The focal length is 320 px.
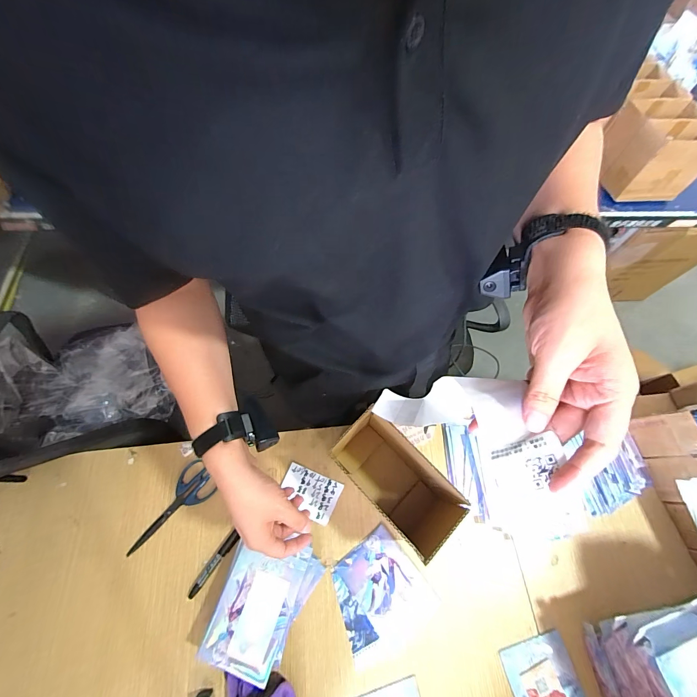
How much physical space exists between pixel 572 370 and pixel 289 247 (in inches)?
8.79

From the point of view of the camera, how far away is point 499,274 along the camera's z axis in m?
0.315

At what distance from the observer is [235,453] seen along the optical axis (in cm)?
37.8

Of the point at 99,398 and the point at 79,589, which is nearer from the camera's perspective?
the point at 79,589

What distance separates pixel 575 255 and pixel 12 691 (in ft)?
3.354

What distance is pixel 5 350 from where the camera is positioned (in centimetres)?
82.4

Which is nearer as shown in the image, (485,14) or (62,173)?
(485,14)

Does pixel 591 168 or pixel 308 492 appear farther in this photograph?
pixel 308 492

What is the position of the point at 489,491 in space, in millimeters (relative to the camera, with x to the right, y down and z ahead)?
(282, 288, 648)

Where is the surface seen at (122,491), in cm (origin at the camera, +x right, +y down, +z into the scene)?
(-46.1, 29.2, 65.9)

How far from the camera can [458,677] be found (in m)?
0.581

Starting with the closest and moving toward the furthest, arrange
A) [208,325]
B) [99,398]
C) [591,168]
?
1. [591,168]
2. [208,325]
3. [99,398]

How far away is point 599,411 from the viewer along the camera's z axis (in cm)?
22.4

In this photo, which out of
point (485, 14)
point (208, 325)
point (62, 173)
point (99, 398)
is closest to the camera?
point (485, 14)

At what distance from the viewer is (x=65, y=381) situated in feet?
3.006

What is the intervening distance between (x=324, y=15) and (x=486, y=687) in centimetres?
89.0

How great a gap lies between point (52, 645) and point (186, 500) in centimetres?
29.6

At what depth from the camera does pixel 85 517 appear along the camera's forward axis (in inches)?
25.07

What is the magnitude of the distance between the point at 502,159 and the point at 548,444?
0.204 meters

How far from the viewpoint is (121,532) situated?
629 mm

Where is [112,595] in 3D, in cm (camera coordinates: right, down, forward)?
(-43.1, 45.1, 58.9)

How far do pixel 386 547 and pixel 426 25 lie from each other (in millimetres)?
723

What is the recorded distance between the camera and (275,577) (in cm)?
56.1
